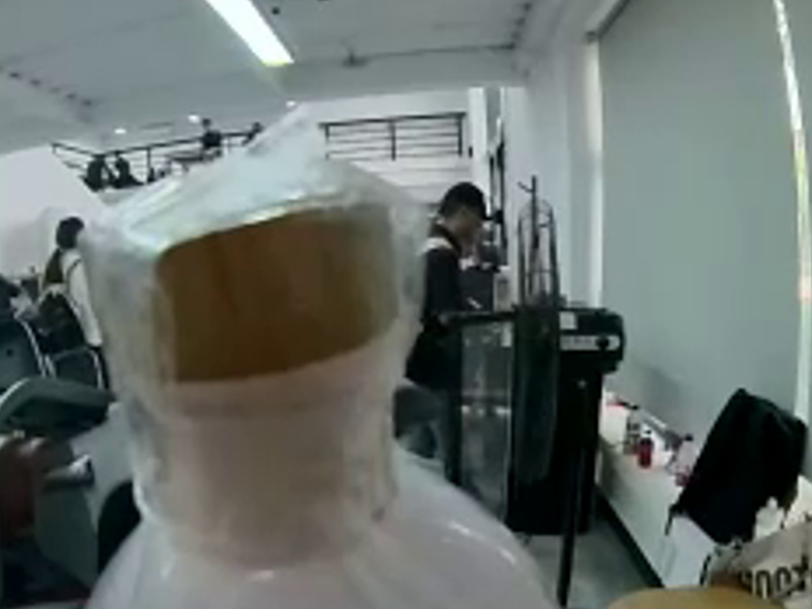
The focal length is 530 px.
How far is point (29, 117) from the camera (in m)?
4.457
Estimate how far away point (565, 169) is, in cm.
334.7
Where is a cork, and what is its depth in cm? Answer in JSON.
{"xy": [267, 295], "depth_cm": 6.6}
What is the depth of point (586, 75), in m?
2.986
